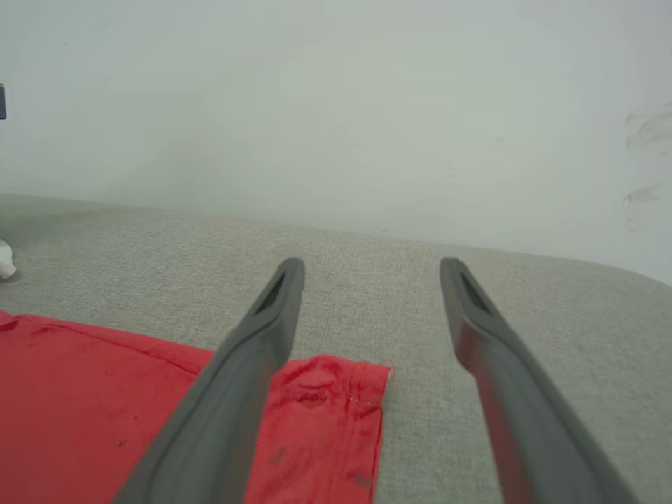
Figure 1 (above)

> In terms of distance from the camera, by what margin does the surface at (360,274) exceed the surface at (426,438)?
11.7cm.
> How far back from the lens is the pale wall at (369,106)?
It's 45.8cm away.
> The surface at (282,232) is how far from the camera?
35.8cm, roughly.
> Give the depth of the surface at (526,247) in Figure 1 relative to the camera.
I'd say 49.9cm.
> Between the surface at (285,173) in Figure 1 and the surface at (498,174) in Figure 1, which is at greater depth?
The surface at (285,173) in Figure 1 sits farther back.
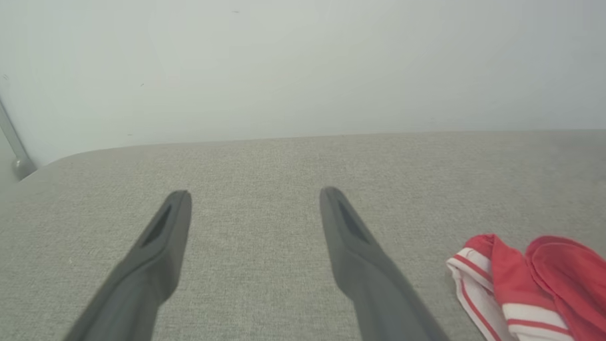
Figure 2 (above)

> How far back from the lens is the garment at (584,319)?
Somewhere near 18.2cm.
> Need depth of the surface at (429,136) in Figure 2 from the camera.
47.1cm or so.
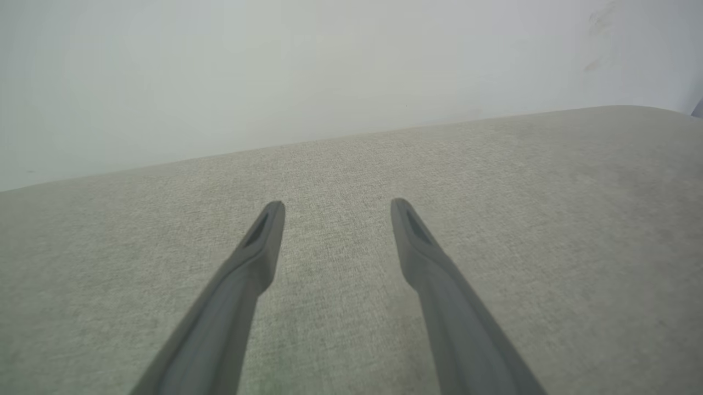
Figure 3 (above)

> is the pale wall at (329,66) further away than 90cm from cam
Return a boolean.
False
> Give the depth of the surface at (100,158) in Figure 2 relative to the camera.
The surface at (100,158) in Figure 2 sits about 45.2cm away.
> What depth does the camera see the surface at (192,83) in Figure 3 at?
Around 41.8cm.
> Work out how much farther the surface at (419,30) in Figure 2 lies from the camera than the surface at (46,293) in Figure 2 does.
Depth difference is 36.5cm.
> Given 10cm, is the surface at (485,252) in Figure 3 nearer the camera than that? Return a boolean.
False
